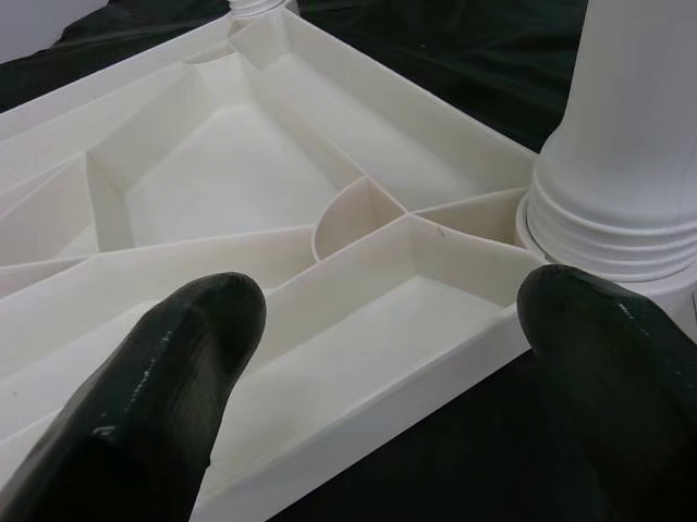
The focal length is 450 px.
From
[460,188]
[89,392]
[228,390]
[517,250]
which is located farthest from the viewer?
[460,188]

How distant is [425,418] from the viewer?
145mm

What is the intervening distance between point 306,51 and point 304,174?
111mm

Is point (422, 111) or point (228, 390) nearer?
point (228, 390)

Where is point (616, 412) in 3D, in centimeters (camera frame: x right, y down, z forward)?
(3.9, 2.3, 6.6)

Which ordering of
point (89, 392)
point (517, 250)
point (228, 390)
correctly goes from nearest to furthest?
point (89, 392), point (228, 390), point (517, 250)

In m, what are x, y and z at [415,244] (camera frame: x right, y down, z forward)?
(0.023, -0.005, 0.164)

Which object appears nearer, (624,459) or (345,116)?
(624,459)

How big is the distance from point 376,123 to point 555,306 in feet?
0.621

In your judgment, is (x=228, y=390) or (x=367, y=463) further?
(x=367, y=463)

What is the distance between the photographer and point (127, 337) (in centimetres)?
7.1

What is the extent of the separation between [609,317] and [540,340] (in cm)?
2.0

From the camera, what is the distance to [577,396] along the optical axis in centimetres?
7.6

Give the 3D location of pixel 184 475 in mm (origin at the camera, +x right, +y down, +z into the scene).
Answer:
(-24, 32, 64)

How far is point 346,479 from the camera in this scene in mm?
143

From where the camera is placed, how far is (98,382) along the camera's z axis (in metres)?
0.060

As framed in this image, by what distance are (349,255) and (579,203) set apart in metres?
0.074

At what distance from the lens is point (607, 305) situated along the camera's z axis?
73mm

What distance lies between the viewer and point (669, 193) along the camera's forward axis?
0.117 meters

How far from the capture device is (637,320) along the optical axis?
0.068 metres

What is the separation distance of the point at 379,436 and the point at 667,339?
0.094 m

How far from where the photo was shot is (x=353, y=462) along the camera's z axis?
14.1 cm

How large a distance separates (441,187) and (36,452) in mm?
183
